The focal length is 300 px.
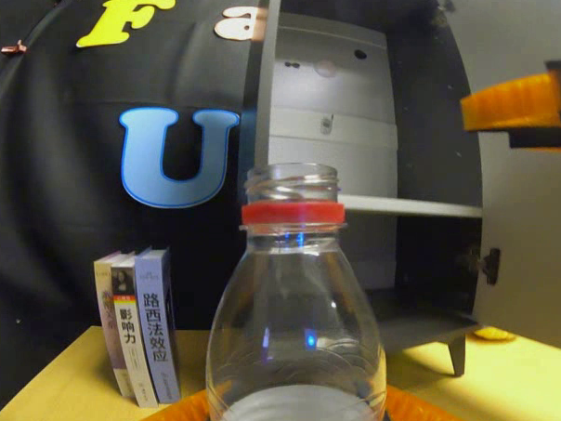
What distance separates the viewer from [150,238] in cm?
69.2

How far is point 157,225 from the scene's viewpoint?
0.70m

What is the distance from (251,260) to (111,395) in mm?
485

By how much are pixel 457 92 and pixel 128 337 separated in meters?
0.71

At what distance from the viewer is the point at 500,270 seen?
35.0 centimetres

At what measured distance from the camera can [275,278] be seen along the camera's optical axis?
85 millimetres

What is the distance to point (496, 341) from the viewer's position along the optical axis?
508mm

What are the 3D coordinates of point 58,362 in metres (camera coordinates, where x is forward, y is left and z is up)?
(0.397, 0.457, -0.324)

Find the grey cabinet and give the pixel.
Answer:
(354, 92)

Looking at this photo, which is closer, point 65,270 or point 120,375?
point 120,375

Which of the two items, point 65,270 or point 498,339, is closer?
point 498,339

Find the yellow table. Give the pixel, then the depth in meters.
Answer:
(521, 378), 0.328 meters

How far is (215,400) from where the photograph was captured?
7.9 centimetres

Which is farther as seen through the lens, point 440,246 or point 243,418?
point 440,246

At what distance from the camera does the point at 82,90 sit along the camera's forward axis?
0.65 metres

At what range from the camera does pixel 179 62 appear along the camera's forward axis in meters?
0.74

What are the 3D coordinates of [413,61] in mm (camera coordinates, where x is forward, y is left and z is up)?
(584, -309, 419)

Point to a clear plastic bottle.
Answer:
(295, 324)

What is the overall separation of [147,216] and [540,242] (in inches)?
31.27

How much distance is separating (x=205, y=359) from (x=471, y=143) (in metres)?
0.69
